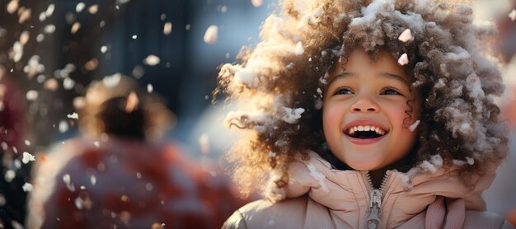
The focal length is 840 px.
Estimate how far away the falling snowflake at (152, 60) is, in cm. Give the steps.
Endpoints: (143, 60), (160, 60)
True size ≈ 7.2 cm
Size in the image = 160 − 143 = 17 px
Depth = focal length × true size ÷ size in the image = 840 × 7.2 ÷ 17 = 355.8 cm
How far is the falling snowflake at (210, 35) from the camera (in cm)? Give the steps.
Endpoints: (211, 25), (211, 43)
True size ≈ 7.6 cm
Size in the image = 43 − 25 = 18 px
Depth = focal length × true size ÷ size in the image = 840 × 7.6 ÷ 18 = 354.7 cm
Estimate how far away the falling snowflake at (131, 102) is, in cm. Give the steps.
Endpoints: (133, 91), (130, 112)
True size ≈ 7.9 cm
Size in the image = √((133 − 130)² + (112 − 91)²) = 21 px
Depth = focal length × true size ÷ size in the image = 840 × 7.9 ÷ 21 = 316.0 cm
